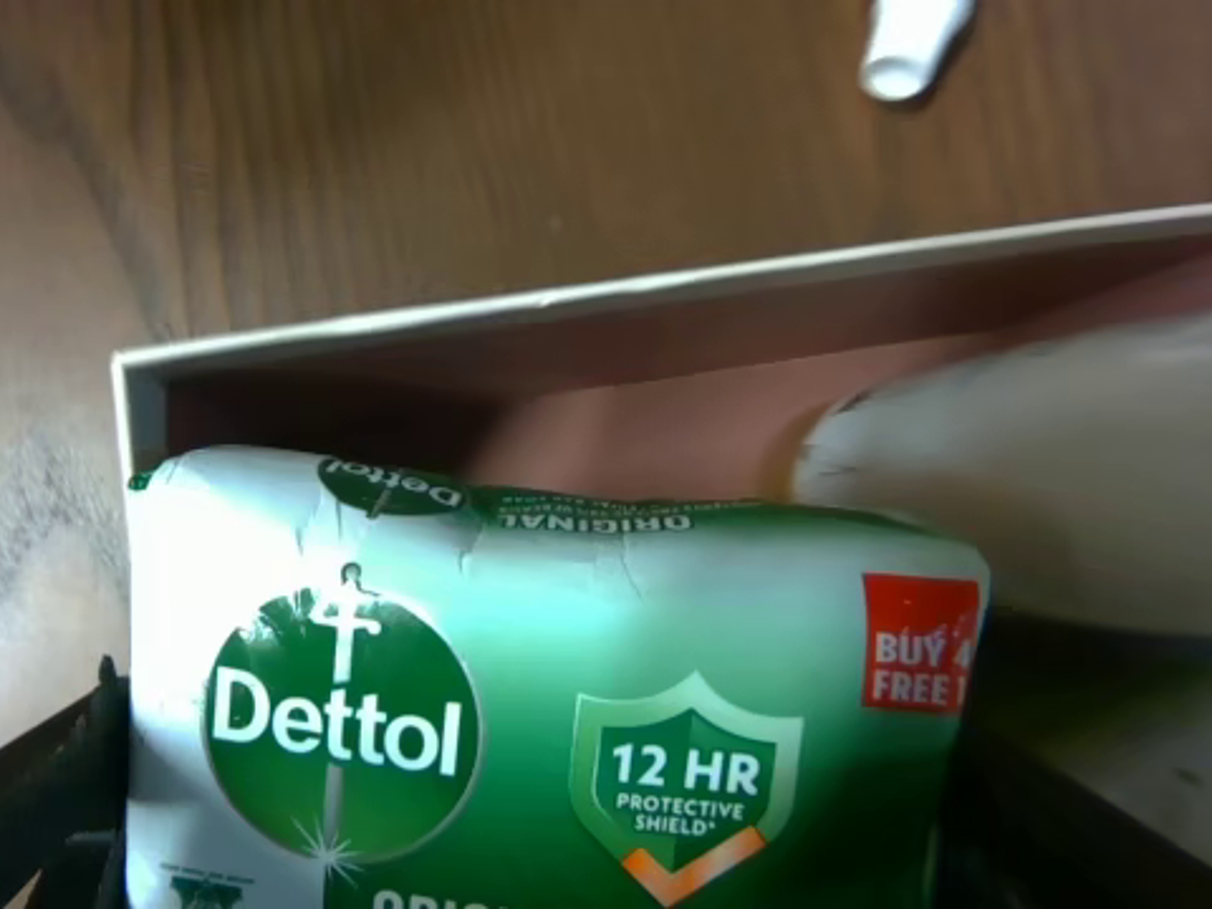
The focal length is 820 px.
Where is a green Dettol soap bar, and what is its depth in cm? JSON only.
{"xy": [513, 698], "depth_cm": 7.4}
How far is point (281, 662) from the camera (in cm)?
7.6
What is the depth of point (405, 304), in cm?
20.4
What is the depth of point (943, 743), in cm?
7.5
